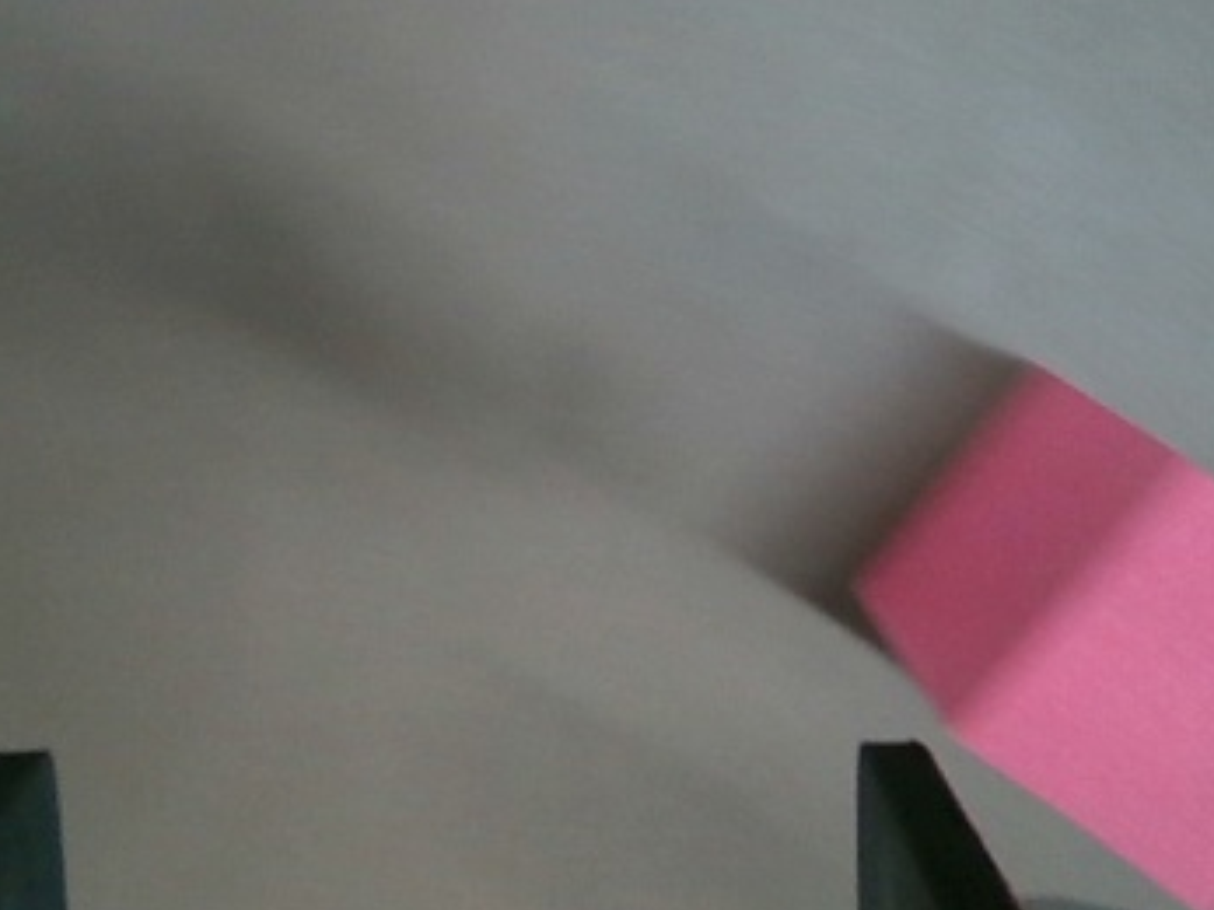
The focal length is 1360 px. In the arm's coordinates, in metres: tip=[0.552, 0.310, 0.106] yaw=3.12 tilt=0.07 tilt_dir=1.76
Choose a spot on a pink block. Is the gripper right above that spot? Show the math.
Pink block: pixel (1128, 645)
Spot straight below the gripper: (482, 468)
Gap right in the image ≈ 0.106 m
Gap up in the image ≈ -0.014 m
Image right, in the arm's axes = (cos(yaw), sin(yaw)) = (cos(3.12), sin(3.12)) = (-1.000, 0.022)
Image up, in the arm's axes = (-sin(yaw), cos(yaw)) = (-0.022, -1.000)
Move = gap right * image right + gap up * image up = 0.106 * (-1.000, 0.022) + (-0.014) * (-0.022, -1.000) = (-0.106, 0.016) m
Goal = tip + move = (0.552, 0.310) + (-0.106, 0.016) = (0.446, 0.326) m
Distance to move = sqrt((-0.106)^2 + 0.016^2) = 0.107 m
Lined up (within 0.02 m)? 0.107 >= 0.02, so no
